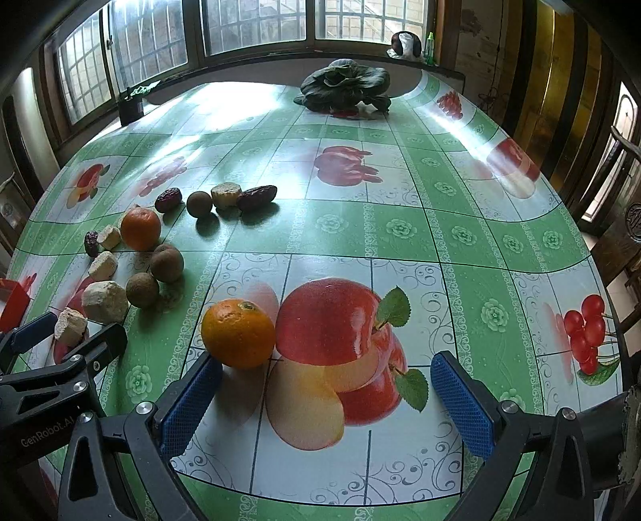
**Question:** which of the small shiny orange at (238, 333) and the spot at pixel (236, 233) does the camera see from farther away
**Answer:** spot at pixel (236, 233)

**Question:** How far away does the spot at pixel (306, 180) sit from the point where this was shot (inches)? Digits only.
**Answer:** 8.1

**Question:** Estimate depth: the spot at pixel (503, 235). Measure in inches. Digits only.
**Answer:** 6.6

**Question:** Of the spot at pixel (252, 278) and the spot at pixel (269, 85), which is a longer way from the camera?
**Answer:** spot at pixel (269, 85)

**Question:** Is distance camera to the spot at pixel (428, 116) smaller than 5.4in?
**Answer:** Nope

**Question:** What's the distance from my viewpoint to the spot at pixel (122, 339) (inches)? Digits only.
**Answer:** 4.4

